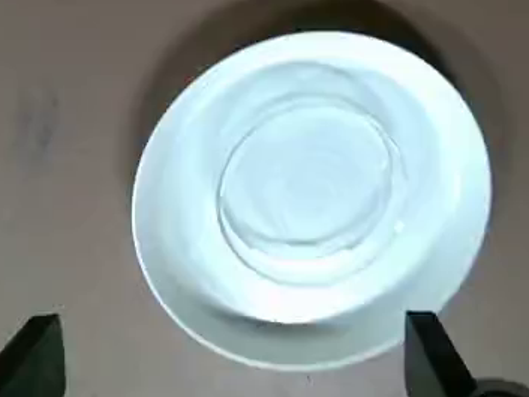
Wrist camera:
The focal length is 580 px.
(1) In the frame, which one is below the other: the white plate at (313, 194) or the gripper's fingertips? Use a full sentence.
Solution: The gripper's fingertips appear below the white plate at (313, 194) in the frame.
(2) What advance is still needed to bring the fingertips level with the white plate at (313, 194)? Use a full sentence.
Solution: Measured along the approach axis, the fingertips are short of the white plate at (313, 194) by 15.6 centimetres.
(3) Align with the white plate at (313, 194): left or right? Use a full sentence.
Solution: Relative to my fingers, the white plate at (313, 194) is on my right.
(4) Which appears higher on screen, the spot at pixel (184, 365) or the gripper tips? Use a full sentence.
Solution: In the image, the gripper tips appear higher than the spot at pixel (184, 365).
